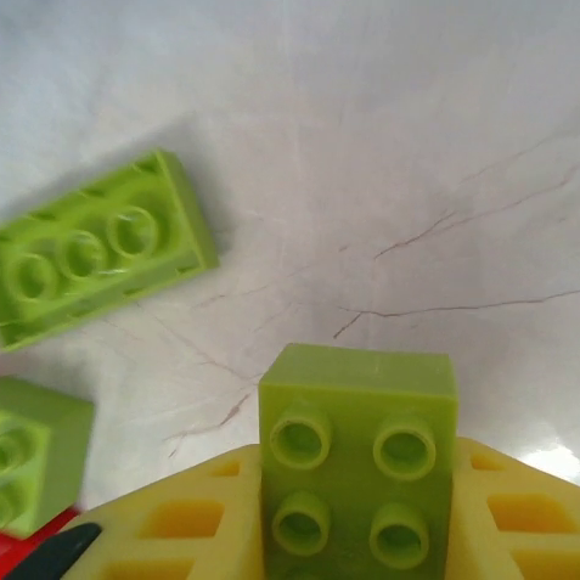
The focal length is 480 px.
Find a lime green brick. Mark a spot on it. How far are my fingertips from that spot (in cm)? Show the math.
Where the fingertips would meet: at (353, 470), depth ≈ 9.3 cm
Lime green brick: at (358, 424), depth ≈ 6.8 cm
Forward = object depth - fingertip depth = 6.8 - 9.3 = -2.5 cm
Right of the fingertips ≈ 0.0 cm
Down from the fingertips ≈ -1.6 cm
Distance = √(forward² + right² + down²) = √((-2.5)² + 0.0² + (-1.6)²) = 3.0 cm
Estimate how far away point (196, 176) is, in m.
0.128
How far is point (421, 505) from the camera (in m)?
0.070
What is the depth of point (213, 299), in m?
0.131
